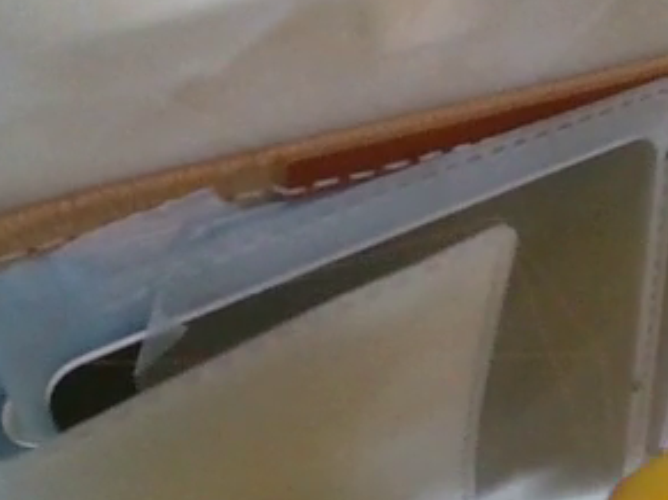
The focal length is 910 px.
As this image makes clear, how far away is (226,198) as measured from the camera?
0.230 ft

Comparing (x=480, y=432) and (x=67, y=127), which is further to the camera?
(x=480, y=432)

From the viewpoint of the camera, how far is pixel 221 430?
73mm

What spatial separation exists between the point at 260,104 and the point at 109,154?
1.2 cm

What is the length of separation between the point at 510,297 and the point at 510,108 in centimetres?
1.8

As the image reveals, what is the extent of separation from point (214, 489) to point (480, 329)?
0.028 meters

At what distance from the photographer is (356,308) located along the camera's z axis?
2.94 inches

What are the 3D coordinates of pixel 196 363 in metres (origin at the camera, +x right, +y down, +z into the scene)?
(-0.010, 0.009, 0.069)

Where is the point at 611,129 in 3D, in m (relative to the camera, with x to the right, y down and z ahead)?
(0.025, -0.011, 0.081)

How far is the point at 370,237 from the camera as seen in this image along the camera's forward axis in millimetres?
72

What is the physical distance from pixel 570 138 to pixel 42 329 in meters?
0.046

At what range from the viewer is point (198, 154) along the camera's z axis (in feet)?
0.225

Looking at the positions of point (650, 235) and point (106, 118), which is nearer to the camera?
point (106, 118)

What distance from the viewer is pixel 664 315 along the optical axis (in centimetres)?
9.9

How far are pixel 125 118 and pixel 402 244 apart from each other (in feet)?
0.083

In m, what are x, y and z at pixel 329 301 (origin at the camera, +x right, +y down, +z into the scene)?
(0.000, 0.004, 0.073)

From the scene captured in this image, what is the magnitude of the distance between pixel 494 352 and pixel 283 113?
0.107ft

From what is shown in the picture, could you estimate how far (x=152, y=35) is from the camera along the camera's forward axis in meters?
0.063

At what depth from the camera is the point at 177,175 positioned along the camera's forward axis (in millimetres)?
68

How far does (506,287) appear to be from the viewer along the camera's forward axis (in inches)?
3.30
